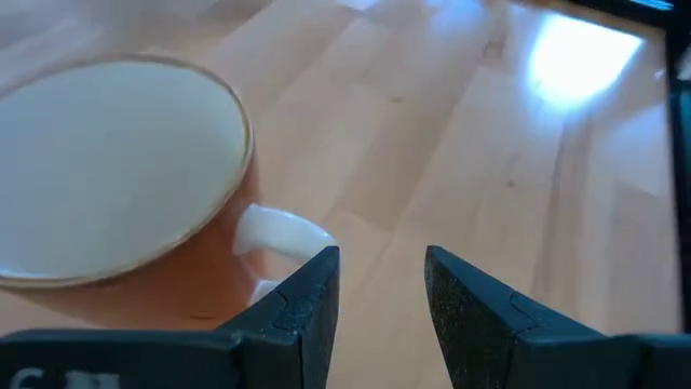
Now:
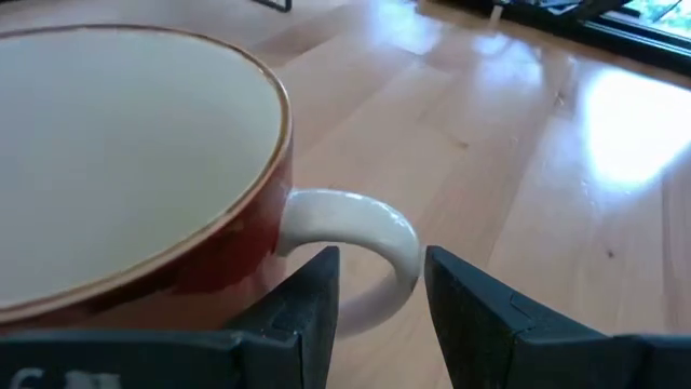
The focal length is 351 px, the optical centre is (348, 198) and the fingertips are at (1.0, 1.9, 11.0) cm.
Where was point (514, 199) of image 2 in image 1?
[437, 146]
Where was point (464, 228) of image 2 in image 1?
[391, 176]
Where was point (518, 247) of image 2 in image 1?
[436, 187]
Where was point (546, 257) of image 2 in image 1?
[458, 192]
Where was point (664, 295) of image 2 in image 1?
[546, 218]
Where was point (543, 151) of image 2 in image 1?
[467, 101]
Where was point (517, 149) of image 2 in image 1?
[445, 100]
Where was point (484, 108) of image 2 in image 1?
[421, 60]
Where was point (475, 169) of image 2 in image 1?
[406, 121]
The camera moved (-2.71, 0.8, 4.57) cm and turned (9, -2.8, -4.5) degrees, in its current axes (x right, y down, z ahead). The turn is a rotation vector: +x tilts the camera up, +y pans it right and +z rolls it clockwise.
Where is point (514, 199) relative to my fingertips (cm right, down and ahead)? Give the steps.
Same point in image 1: (437, 146)
Lens distortion: small
Without the rotation = (437, 146) rotated by (-9, 2.8, 4.5) degrees = (456, 209)
Parallax in x = 456 − 514 = -58 px
Pixels from centre = 456 − 348 = 108 px
Depth = (focal length × move right − pixels from centre × move ahead) ÷ parallax = (351 × (-2.71) − 108 × 4.57) ÷ (-58) = (-951.21 − 493.56) ÷ (-58) = -1444.77 ÷ (-58) = 24.9 cm
Right of the camera = (x − centre x) × depth ÷ focal length = (514 − 348) × 24.9 ÷ 351 = 11.8 cm
Down from the camera = (y − centre y) × depth ÷ focal length = (199 − 198) × 24.9 ÷ 351 = 0.1 cm
From the fingertips = (right, down, depth) − fingertips = (11.8, 0.1, 24.9) − (1.0, 1.9, 11.0) = (10.8, -1.8, 13.9) cm
Between the fingers? no
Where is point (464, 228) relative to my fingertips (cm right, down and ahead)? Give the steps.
Same point in image 1: (391, 176)
Lens distortion: small
Without the rotation = (391, 176) rotated by (-9, 2.8, 4.5) degrees = (408, 235)
Parallax in x = 408 − 464 = -56 px
Pixels from centre = 408 − 348 = 60 px
Depth = (focal length × move right − pixels from centre × move ahead) ÷ parallax = (351 × (-2.71) − 60 × 4.57) ÷ (-56) = (-951.21 − 274.2) ÷ (-56) = -1225.41 ÷ (-56) = 21.9 cm
Right of the camera = (x − centre x) × depth ÷ focal length = (464 − 348) × 21.9 ÷ 351 = 7.2 cm
Down from the camera = (y − centre y) × depth ÷ focal length = (228 − 198) × 21.9 ÷ 351 = 1.9 cm
From the fingertips = (right, down, depth) − fingertips = (7.2, 1.9, 21.9) − (1.0, 1.9, 11.0) = (6.2, 0.0, 10.9) cm
Between the fingers? no
